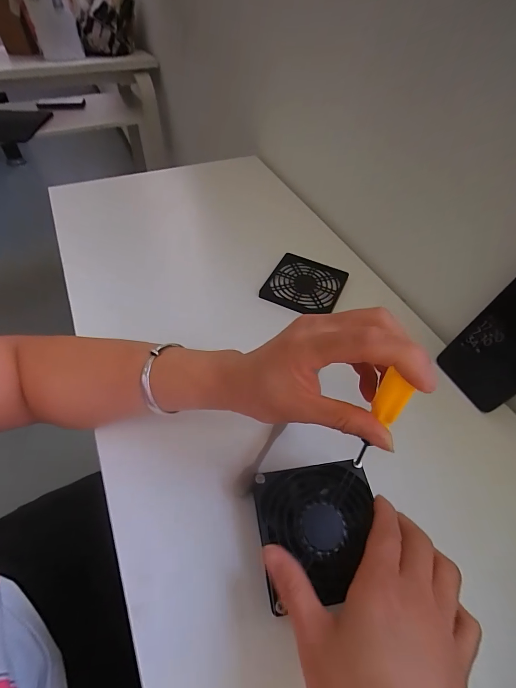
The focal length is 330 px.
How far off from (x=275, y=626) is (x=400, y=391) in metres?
0.198

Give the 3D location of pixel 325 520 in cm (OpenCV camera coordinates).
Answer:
(5.2, 13.6, 25.7)

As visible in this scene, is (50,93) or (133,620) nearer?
(133,620)

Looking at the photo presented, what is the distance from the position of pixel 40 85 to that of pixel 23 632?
1467 millimetres

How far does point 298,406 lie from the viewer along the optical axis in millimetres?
214

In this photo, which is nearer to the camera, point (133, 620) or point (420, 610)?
point (420, 610)

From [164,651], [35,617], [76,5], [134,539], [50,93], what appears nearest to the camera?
[164,651]

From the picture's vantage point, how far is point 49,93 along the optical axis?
1176 mm

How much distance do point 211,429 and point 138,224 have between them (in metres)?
0.511

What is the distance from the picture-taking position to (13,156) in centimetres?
211.5

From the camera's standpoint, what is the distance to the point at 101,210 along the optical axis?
64.2 cm

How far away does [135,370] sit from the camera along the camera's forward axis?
0.278 m

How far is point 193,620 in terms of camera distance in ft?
0.797

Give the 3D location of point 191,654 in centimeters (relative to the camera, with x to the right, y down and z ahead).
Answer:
(-4.6, 21.5, 23.2)

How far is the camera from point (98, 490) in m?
0.493

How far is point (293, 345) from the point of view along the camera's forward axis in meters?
0.204

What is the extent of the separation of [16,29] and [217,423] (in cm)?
137.5

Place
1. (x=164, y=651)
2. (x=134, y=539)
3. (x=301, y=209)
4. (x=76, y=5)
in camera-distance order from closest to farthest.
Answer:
(x=164, y=651)
(x=134, y=539)
(x=301, y=209)
(x=76, y=5)

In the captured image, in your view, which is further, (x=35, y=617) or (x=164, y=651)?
(x=35, y=617)

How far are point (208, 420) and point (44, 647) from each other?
27.4 cm

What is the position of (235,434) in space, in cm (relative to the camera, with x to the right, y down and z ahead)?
(-2.1, 8.5, 31.5)

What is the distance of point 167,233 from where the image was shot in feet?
2.245

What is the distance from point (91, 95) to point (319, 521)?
155.7cm
